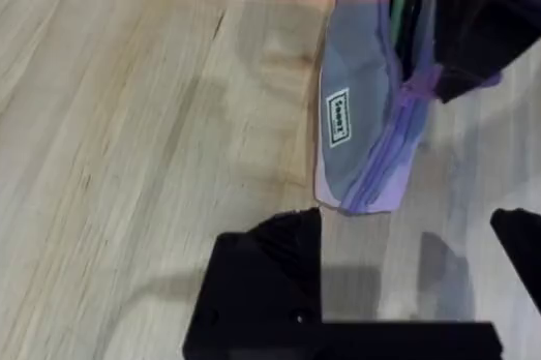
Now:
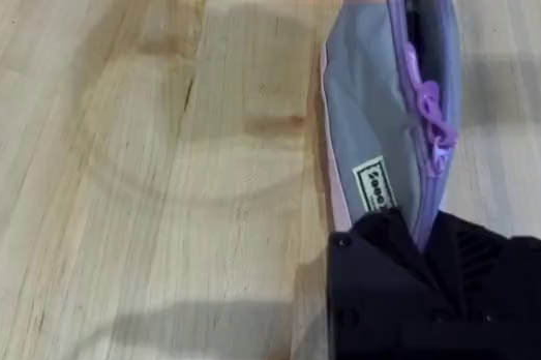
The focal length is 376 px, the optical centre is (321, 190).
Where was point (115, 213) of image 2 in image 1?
[149, 112]
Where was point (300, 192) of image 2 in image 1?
[298, 118]
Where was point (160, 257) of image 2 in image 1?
[180, 150]
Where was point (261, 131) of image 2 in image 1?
[274, 64]
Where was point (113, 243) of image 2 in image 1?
[145, 134]
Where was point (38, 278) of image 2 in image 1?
[88, 151]
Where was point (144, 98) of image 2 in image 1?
[182, 24]
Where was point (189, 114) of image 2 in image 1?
[217, 42]
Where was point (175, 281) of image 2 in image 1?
[189, 170]
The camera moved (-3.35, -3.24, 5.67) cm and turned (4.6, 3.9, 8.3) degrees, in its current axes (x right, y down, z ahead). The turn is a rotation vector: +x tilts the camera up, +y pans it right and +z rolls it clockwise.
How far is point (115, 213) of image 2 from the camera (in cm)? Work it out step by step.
In image 1: (149, 112)
Lens distortion: small
Without the rotation = (149, 112) rotated by (-4.6, -3.9, -8.3) degrees = (112, 169)
Shift in y = 169 − 213 = -44 px
Pixels from centre = 169 − 190 = -21 px
Depth = (focal length × move down − pixels from centre × move ahead) ÷ shift = (376 × (-3.24) − (-21) × 5.67) ÷ (-44) = (-1218.24 − (-119.07)) ÷ (-44) = -1099.17 ÷ (-44) = 25.0 cm
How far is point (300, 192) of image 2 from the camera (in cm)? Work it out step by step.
In image 1: (298, 118)
Lens distortion: small
Without the rotation = (298, 118) rotated by (-4.6, -3.9, -8.3) degrees = (265, 154)
Shift in y = 154 − 192 = -38 px
Pixels from centre = 154 − 190 = -36 px
Depth = (focal length × move down − pixels from centre × move ahead) ÷ shift = (376 × (-3.24) − (-36) × 5.67) ÷ (-38) = (-1218.24 − (-204.12)) ÷ (-38) = -1014.12 ÷ (-38) = 26.7 cm
